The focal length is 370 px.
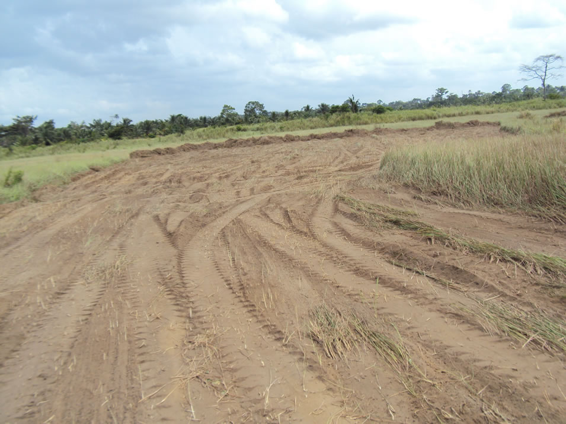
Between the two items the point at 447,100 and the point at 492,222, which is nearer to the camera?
the point at 492,222

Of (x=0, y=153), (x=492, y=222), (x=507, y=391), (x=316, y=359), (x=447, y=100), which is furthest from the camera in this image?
(x=447, y=100)

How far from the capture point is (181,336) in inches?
108

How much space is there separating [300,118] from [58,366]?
37168mm

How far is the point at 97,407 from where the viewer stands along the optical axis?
6.97 feet

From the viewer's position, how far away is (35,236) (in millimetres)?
5555

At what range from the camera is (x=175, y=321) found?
9.70 feet

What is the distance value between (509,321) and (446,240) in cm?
151

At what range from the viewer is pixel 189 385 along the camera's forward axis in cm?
225

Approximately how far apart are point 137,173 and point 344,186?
23.2ft

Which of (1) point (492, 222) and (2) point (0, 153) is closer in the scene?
(1) point (492, 222)

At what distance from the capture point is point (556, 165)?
15.4 feet

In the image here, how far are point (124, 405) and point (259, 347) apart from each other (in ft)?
2.90

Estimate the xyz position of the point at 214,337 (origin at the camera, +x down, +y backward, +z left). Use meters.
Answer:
(0.91, -2.71, 0.50)

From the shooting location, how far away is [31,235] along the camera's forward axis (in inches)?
222

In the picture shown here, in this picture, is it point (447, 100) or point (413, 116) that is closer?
point (413, 116)

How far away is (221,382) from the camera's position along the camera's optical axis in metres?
2.25

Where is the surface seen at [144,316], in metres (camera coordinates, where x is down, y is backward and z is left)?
(0.85, -3.05, 1.13)

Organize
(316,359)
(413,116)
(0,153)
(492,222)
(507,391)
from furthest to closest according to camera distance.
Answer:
(413,116), (0,153), (492,222), (316,359), (507,391)

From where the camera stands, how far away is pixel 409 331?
2.61m

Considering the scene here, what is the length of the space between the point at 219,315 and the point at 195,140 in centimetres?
2303

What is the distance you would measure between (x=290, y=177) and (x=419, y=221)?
464 cm

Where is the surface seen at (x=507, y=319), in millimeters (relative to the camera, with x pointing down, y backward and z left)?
(755, -2623, -1576)
